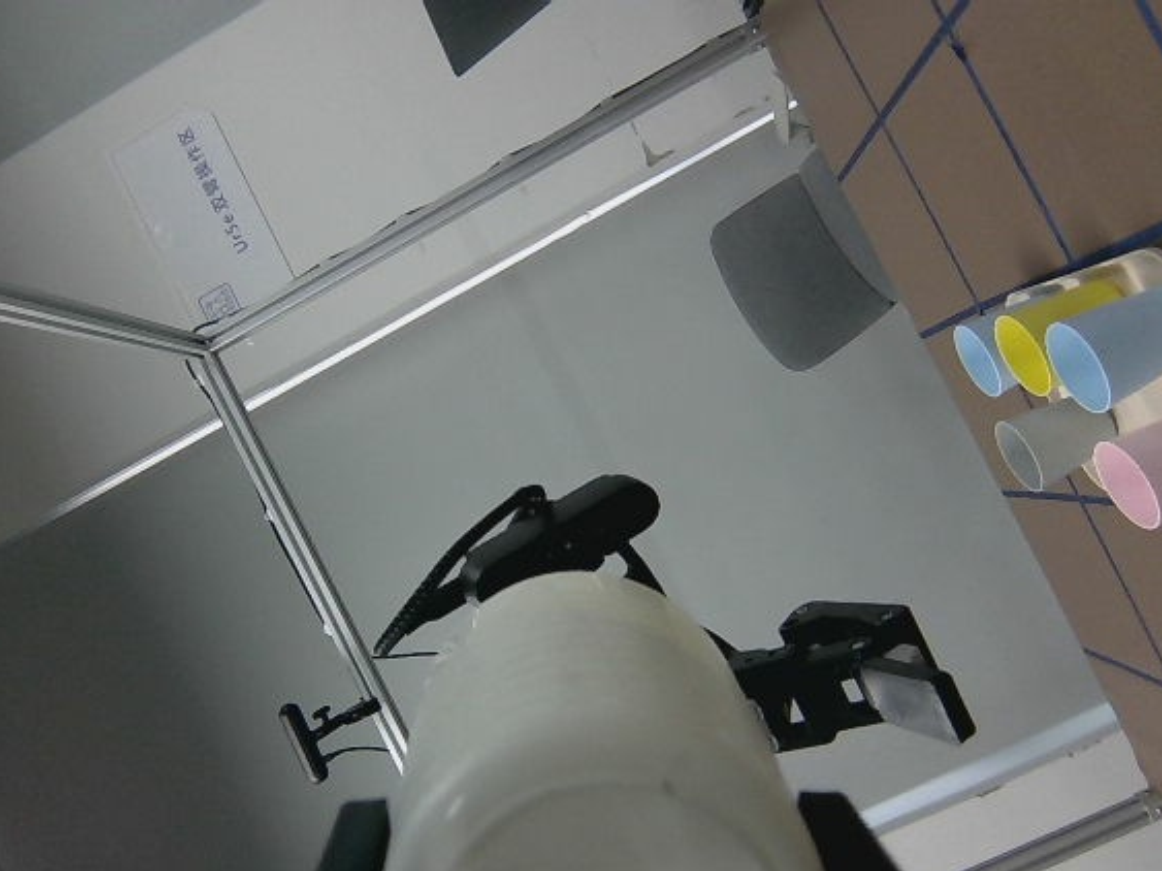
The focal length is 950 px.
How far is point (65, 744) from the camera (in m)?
2.642
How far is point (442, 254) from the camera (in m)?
2.448
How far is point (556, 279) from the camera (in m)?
2.401
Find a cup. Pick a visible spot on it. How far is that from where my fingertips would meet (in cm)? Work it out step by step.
Where the fingertips would meet: at (594, 848), depth ~ 16.0 cm
Cup: at (1111, 349), depth ~ 68.4 cm
Forward = object depth - fingertip depth = 68.4 - 16.0 = 52.4 cm
Right of the fingertips ~ 40.8 cm
Down from the fingertips ~ -16.0 cm
Straight-line distance = sqrt(forward**2 + right**2 + down**2) = sqrt(52.4**2 + 40.8**2 + (-16.0)**2) = 68.3 cm
